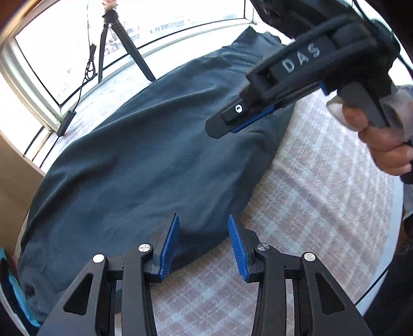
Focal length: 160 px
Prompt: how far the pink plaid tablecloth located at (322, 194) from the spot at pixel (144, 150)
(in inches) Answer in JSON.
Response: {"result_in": 8.6}

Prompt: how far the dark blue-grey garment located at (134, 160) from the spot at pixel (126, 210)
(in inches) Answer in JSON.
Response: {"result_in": 2.3}

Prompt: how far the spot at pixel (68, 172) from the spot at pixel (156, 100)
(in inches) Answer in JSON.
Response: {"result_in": 6.2}

